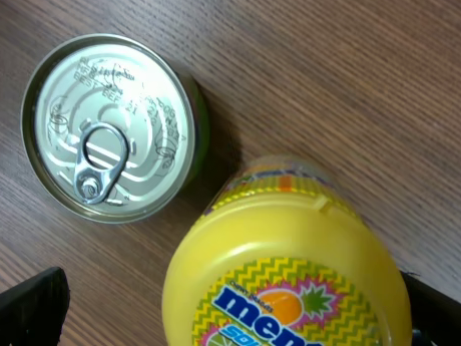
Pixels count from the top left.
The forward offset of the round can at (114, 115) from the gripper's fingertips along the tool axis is 54 mm.
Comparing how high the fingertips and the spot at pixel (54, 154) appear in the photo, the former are lower.
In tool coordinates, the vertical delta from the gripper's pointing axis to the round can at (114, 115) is 35 mm up.
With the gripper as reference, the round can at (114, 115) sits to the left.
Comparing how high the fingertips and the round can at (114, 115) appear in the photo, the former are lower.
